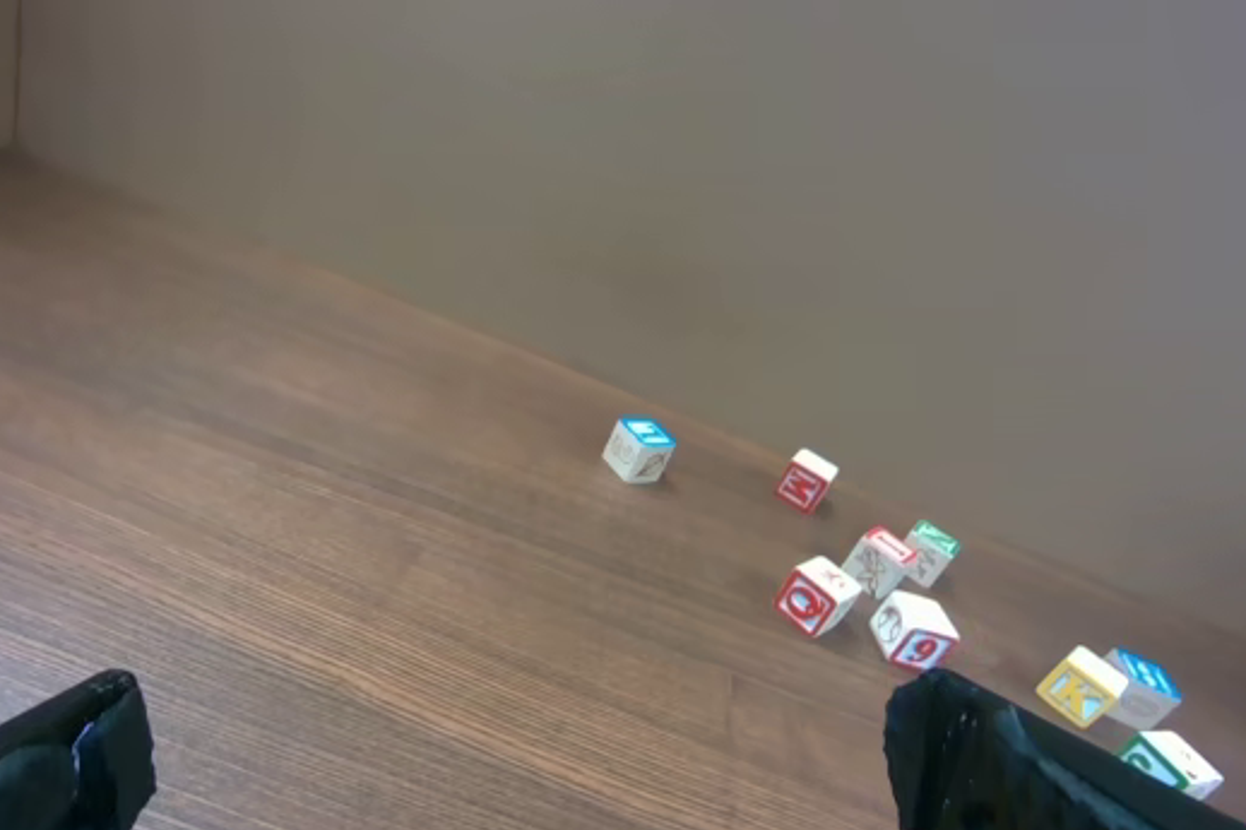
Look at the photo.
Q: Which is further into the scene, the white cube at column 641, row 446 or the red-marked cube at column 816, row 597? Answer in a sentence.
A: The white cube lies farther out.
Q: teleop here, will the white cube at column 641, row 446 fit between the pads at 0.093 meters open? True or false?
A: True.
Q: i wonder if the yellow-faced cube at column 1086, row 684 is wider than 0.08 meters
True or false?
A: False.
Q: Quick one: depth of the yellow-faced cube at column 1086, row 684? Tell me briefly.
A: Roughly 0.437 meters from the viewpoint.
